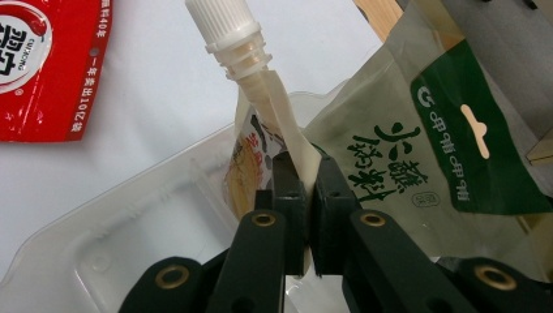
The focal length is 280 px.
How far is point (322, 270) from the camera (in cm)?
8.0
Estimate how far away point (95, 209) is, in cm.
20.8
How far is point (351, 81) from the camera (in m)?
0.18
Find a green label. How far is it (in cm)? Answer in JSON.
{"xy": [492, 185], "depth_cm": 11.7}
